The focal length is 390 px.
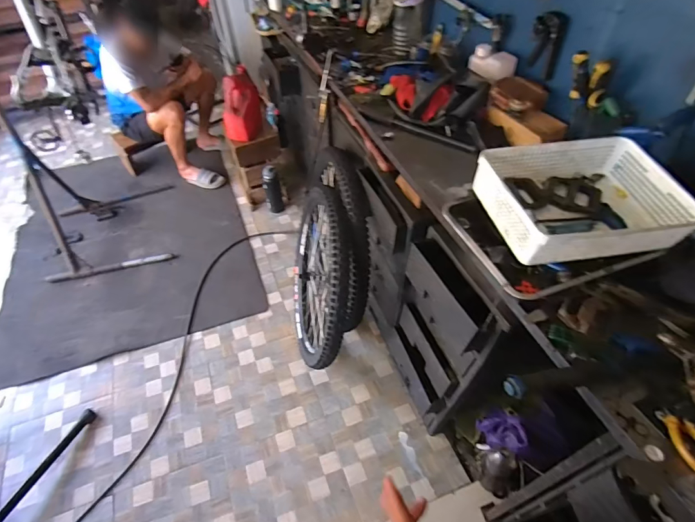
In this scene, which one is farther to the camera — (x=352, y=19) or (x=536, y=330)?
(x=352, y=19)

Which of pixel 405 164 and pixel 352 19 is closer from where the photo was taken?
pixel 405 164

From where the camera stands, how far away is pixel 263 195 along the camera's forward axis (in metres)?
2.286

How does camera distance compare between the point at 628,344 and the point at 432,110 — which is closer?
the point at 628,344

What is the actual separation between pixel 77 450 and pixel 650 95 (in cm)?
202.5

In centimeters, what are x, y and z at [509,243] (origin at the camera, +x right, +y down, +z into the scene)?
(29.6, -3.1, 74.5)

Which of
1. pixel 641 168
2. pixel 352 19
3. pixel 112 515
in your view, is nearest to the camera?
pixel 641 168

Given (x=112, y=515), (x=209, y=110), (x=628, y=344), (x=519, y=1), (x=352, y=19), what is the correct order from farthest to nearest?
(x=209, y=110), (x=352, y=19), (x=112, y=515), (x=519, y=1), (x=628, y=344)

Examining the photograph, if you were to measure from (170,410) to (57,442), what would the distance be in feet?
1.408

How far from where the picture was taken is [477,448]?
4.637 ft

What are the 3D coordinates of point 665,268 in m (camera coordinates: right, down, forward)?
(0.607, 0.017, 0.795)

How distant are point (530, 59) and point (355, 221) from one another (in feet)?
2.084

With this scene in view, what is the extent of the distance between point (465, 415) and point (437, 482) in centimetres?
24.7

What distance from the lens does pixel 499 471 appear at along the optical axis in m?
1.210

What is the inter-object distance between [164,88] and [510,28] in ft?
5.592

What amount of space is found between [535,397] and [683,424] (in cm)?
59.4

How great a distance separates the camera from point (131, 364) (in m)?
1.619

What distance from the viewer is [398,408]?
150.9 centimetres

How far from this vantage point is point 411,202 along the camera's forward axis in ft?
3.823

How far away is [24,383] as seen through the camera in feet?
5.086

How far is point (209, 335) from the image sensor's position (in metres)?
1.729

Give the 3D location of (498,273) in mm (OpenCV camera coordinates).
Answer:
(281, 26, 757)

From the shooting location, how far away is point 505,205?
2.483ft
